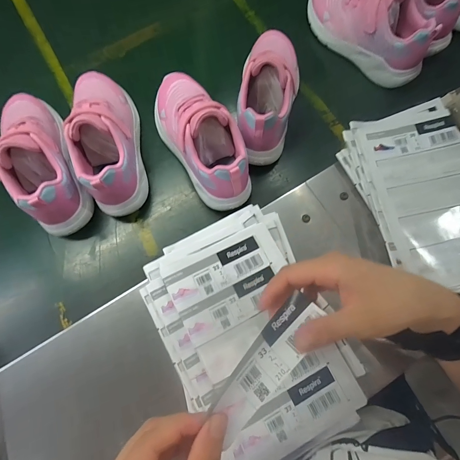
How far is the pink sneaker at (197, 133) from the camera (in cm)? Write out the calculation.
Edge pixels: (164, 76), (246, 201)
Actual size parallel to the image plane ≈ 21.1 cm
Apparent size = √((246 − 164)² + (201 − 76)²) = 149 px
Focal length ≈ 290 px
Depth = focal length × actual size ÷ apparent size = 290 × 21.1 ÷ 149 = 41.1 cm
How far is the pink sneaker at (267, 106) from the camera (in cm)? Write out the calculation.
Edge pixels: (279, 30), (255, 165)
Actual size parallel to the image plane ≈ 20.0 cm
Apparent size = √((279 − 255)² + (165 − 30)²) = 137 px
Depth = focal length × actual size ÷ apparent size = 290 × 20.0 ÷ 137 = 42.3 cm
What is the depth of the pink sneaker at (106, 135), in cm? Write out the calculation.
Edge pixels: (94, 70), (114, 216)
Actual size parallel to the image plane ≈ 20.9 cm
Apparent size = √((114 − 94)² + (216 − 70)²) = 147 px
Depth = focal length × actual size ÷ apparent size = 290 × 20.9 ÷ 147 = 41.2 cm
